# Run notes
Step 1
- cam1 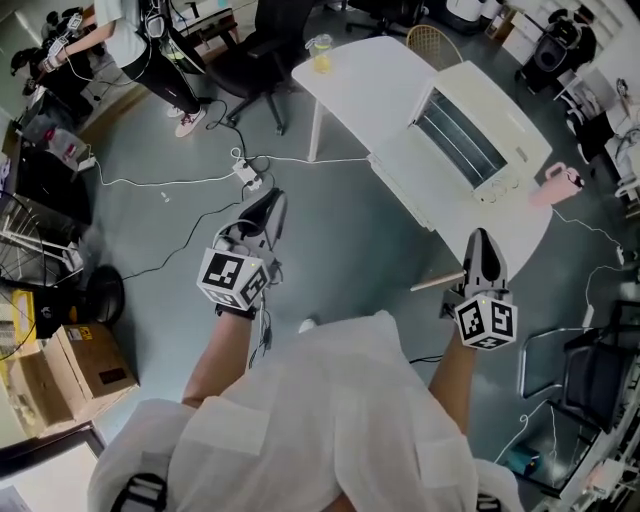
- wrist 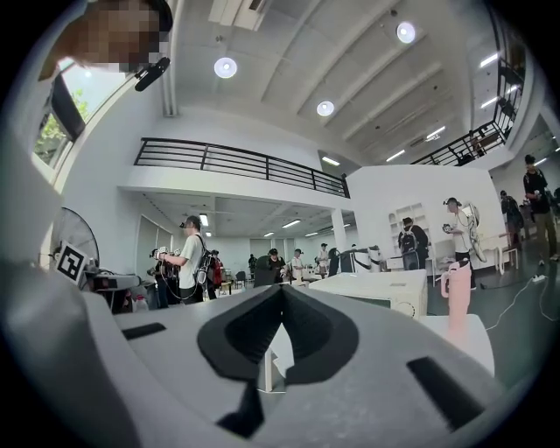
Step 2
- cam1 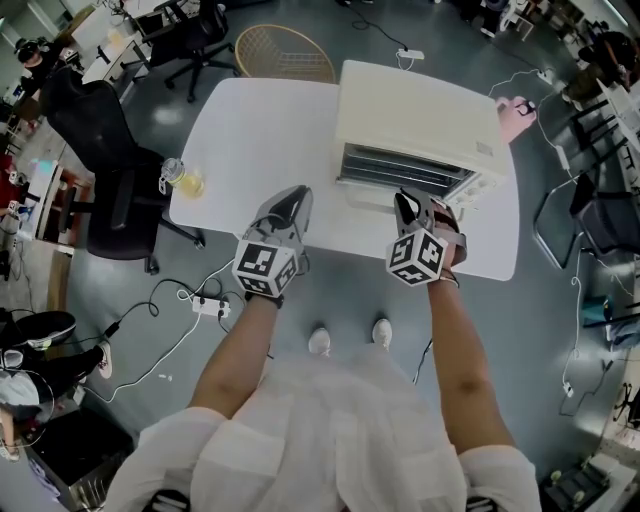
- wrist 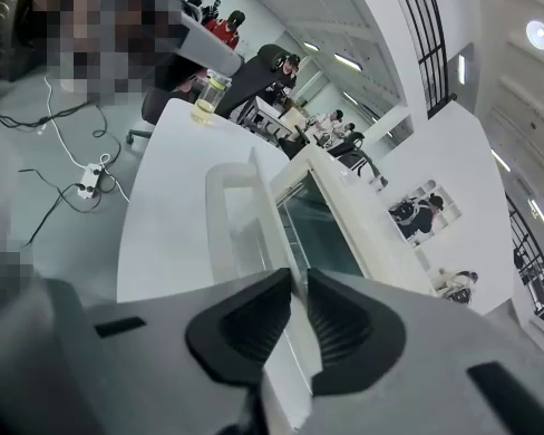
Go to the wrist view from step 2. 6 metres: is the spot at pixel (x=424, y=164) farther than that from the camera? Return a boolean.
false

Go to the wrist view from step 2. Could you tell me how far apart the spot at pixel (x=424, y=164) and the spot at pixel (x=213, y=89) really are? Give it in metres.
3.95 metres

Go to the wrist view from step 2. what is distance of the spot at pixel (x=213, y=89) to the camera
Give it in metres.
0.40 metres

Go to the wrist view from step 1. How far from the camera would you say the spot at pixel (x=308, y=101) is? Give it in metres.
3.96 metres

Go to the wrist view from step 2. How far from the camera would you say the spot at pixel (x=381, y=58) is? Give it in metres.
1.81 metres

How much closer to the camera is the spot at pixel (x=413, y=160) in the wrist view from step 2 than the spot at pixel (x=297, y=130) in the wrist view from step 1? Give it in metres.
1.52 metres

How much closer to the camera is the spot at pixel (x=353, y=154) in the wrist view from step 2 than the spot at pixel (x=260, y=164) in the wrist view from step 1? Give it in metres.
0.76 metres

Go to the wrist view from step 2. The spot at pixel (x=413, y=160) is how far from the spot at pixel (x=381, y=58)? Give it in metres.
2.22 metres

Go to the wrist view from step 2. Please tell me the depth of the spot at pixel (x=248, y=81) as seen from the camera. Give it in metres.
0.87 metres

